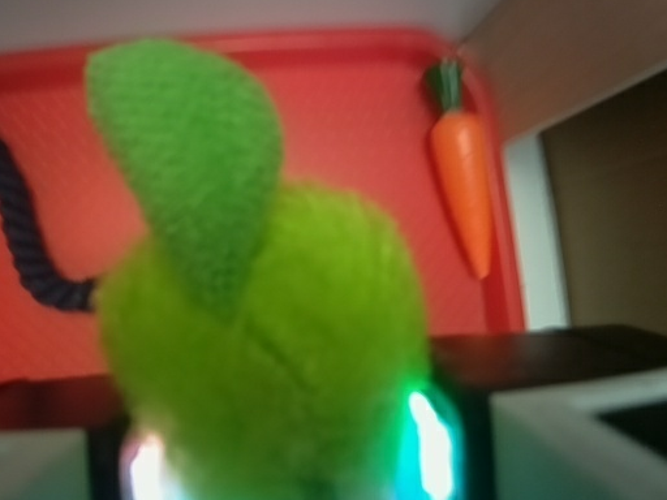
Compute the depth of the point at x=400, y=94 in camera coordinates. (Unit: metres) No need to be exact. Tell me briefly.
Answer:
The point at x=400, y=94 has a depth from the camera of 0.28 m.
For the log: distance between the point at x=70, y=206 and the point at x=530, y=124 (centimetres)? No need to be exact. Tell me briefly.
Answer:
A string stretched from the point at x=70, y=206 to the point at x=530, y=124 would measure 27 cm.
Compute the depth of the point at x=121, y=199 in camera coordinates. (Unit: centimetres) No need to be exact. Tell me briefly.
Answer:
Seen from the camera, the point at x=121, y=199 lies at a depth of 24 cm.
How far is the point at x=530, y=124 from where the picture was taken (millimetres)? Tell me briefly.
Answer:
The point at x=530, y=124 appears at a camera distance of 258 mm.
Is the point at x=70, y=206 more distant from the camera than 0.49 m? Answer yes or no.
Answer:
No.
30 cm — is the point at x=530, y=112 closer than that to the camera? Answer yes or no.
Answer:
Yes.
